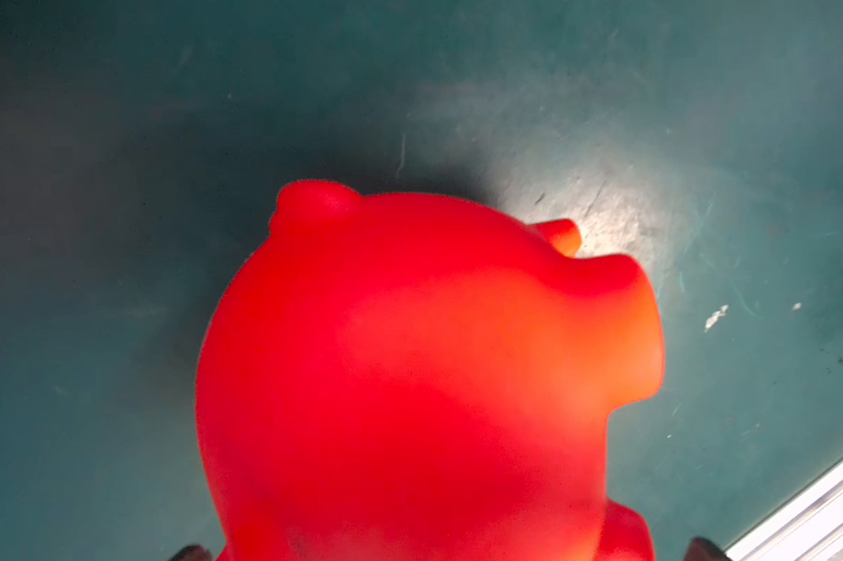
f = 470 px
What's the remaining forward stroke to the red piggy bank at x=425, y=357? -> 0.6in from the fingertips.
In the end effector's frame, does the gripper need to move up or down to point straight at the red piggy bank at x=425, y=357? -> The gripper should go up.
